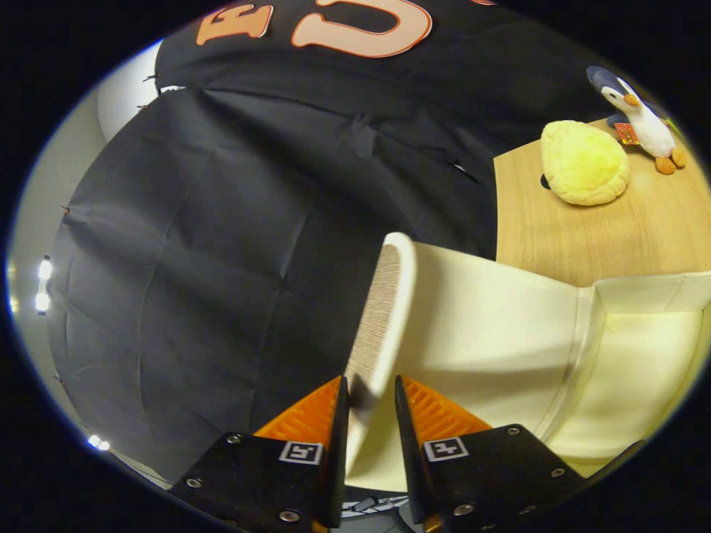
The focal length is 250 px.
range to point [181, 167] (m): 0.557
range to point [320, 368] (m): 0.620
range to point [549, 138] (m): 0.245
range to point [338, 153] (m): 0.682
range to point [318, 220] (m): 0.663
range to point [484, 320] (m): 0.152
